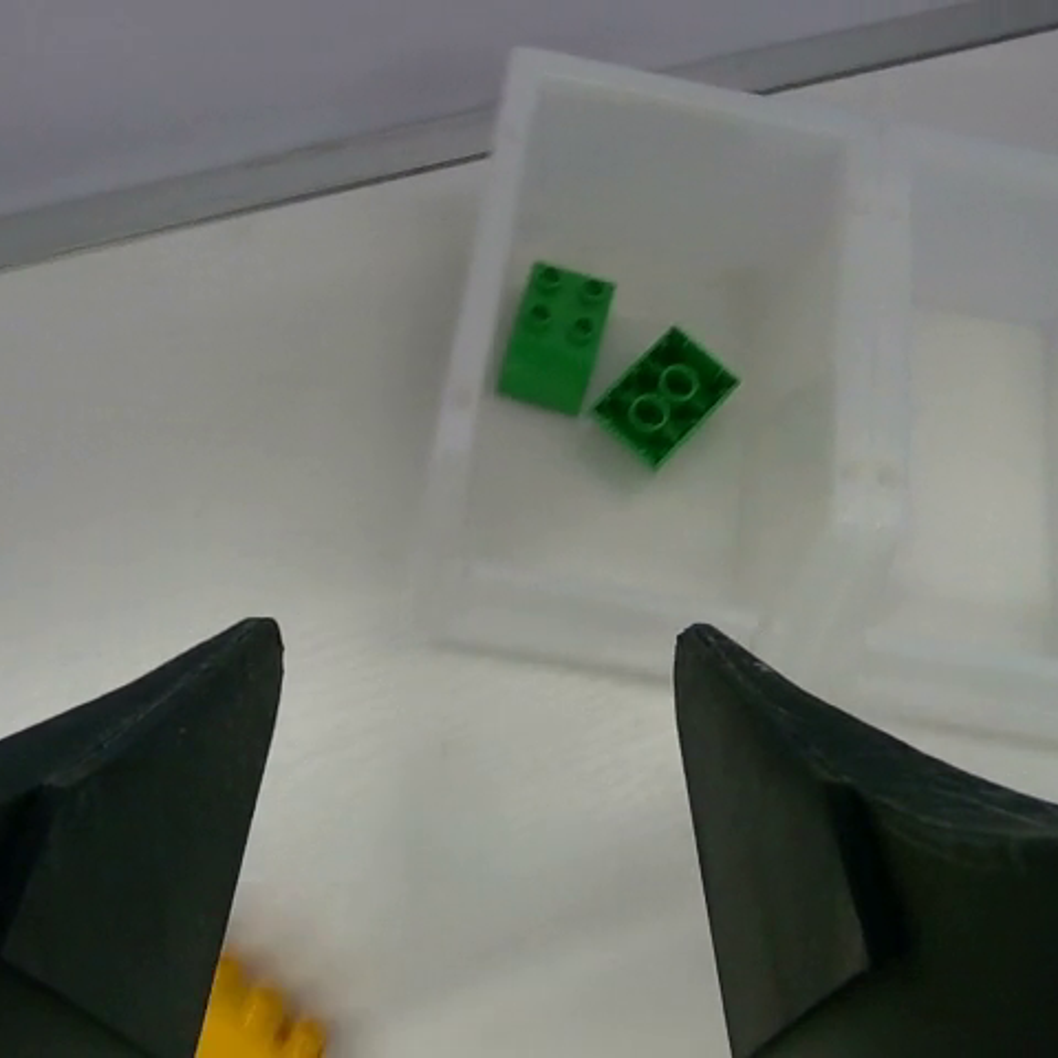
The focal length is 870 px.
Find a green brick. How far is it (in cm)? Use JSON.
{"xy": [660, 402], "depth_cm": 28.6}
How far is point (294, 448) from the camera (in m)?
0.295
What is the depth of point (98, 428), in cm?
29.1
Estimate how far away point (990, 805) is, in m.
0.073
